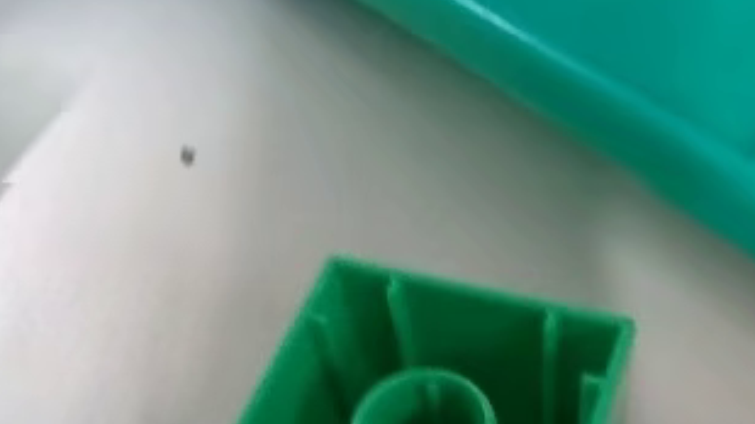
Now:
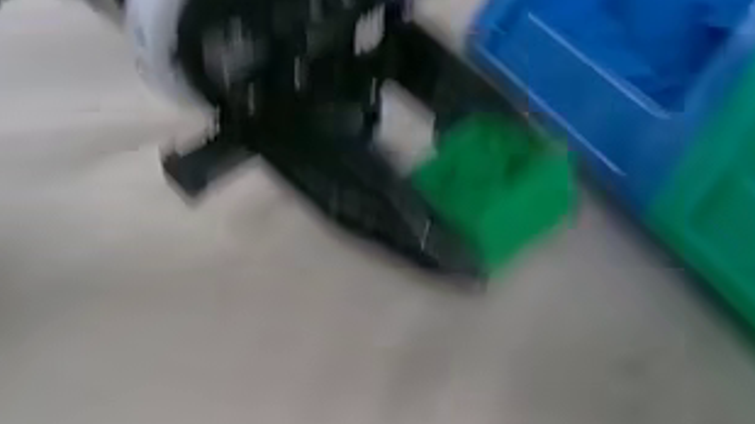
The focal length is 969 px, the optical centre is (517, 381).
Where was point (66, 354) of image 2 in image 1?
out of view
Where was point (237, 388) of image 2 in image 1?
out of view
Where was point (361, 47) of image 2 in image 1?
out of view
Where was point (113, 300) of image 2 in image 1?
out of view
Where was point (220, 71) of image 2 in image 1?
out of view
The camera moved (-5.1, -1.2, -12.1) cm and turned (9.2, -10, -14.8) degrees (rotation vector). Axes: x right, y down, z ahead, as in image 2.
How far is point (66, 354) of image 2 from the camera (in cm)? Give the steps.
Match in image 1: out of view, so can't triangulate
Estimated depth ≈ 28.3 cm
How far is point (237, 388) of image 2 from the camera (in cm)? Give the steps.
Match in image 1: out of view, so can't triangulate
Estimated depth ≈ 27.3 cm
